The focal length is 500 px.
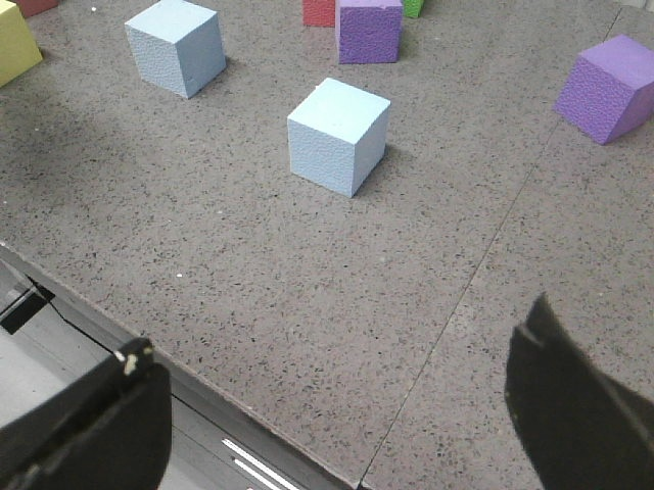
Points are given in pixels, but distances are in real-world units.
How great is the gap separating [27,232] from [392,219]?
0.918 feet

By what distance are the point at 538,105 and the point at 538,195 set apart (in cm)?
12.1

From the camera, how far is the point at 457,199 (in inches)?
16.20

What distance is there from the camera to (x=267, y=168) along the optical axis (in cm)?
43.1

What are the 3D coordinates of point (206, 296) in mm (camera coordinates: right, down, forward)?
(-82, 44, 352)

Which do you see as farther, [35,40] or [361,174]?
[35,40]

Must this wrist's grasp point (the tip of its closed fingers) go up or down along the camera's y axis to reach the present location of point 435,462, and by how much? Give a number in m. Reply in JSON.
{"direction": "down", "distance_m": 0.099}

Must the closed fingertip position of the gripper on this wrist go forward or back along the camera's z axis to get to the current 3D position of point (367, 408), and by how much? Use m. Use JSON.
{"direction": "forward", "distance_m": 0.189}

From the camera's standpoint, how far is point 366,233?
388 mm

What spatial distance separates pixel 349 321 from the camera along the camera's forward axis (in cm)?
34.2

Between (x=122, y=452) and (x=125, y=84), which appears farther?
(x=125, y=84)

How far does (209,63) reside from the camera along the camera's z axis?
492 millimetres

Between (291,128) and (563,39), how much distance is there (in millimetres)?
364

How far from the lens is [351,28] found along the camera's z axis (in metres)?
0.50

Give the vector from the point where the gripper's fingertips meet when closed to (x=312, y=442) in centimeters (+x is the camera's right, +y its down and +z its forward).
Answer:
(-1.0, 9.0, 17.7)

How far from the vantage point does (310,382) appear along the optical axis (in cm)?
31.6

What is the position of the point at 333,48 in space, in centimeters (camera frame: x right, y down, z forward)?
(1.1, -19.9, 54.4)

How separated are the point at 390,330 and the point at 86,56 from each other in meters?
0.43

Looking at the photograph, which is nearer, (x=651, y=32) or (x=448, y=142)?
(x=448, y=142)

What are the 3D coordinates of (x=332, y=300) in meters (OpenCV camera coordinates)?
(0.006, 0.047, 0.352)

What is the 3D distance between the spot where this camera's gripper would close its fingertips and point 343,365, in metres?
0.21

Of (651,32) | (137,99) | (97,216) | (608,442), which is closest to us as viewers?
(608,442)

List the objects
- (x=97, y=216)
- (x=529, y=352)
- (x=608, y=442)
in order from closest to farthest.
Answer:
(x=608, y=442), (x=529, y=352), (x=97, y=216)

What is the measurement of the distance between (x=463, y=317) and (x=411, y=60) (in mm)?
304

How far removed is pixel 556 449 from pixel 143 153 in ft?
1.36

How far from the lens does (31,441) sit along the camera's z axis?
0.07 meters

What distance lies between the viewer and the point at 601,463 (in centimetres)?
7.9
